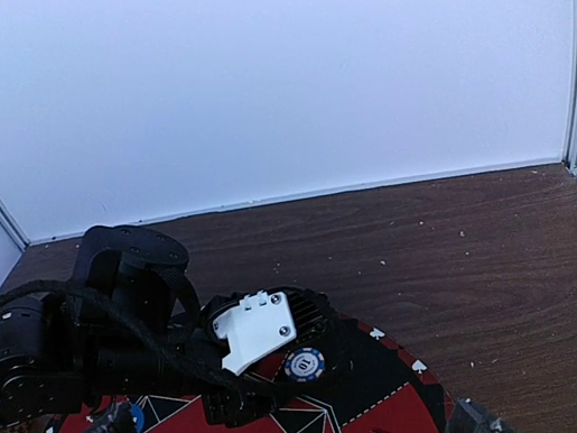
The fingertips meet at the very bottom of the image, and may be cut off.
The blue-and-white poker chip: nearer than 0.2 metres to the end effector's fingertips?
A. No
B. Yes
A
